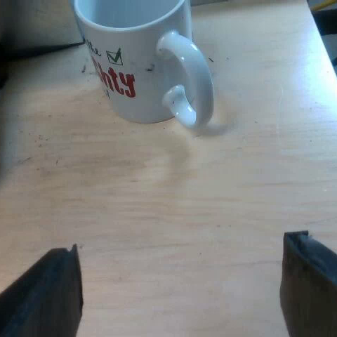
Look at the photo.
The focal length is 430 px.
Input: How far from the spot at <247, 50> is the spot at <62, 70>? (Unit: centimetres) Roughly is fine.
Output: Approximately 17 centimetres
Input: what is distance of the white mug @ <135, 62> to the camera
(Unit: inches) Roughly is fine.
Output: Approximately 12 inches
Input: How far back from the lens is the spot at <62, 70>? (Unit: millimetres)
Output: Approximately 412 millimetres
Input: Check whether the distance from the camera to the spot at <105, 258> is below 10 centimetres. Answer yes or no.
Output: No
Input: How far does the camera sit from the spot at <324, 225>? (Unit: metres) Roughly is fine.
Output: Approximately 0.29 metres
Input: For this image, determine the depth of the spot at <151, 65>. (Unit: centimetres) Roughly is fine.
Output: Approximately 31 centimetres
